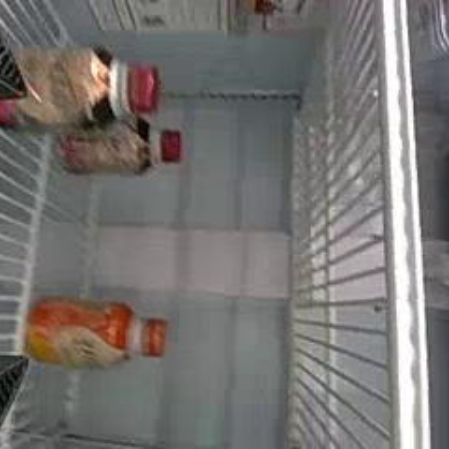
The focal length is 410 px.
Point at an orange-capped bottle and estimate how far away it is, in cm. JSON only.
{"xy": [85, 333], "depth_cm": 37.3}
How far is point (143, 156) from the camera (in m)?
0.427
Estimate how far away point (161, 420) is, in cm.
52.4
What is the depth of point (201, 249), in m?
0.543
